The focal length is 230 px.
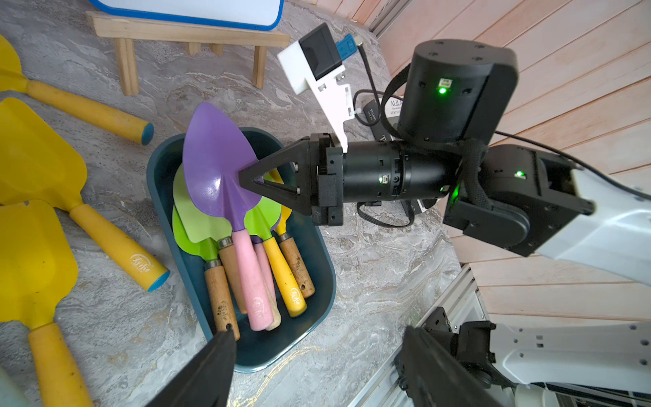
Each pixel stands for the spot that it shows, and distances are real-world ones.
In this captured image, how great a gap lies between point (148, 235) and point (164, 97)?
0.555ft

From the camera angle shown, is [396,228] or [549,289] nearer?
[396,228]

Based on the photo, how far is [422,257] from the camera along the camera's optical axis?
21.46 inches

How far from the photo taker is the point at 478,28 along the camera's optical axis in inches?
21.42

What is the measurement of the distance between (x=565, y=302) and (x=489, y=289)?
0.149 m

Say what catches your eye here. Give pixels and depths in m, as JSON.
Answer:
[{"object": "storage box", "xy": [278, 347], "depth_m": 0.248}, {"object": "purple shovel", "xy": [215, 159], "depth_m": 0.202}]

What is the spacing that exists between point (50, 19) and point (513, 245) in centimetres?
50.2

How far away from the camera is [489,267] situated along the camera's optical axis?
2.093 feet

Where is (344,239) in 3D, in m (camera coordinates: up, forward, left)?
(-0.055, 0.418, -0.046)

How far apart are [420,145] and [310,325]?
0.218 meters

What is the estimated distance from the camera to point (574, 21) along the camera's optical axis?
1.453 feet

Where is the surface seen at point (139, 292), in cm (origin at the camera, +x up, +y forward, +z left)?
(-8.2, 23.8, 18.9)

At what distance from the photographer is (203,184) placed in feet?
0.670

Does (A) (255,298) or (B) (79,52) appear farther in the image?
(B) (79,52)

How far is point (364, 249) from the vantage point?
1.440 feet

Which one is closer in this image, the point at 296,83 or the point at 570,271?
the point at 296,83

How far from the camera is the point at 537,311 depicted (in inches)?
22.97

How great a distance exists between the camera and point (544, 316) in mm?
576
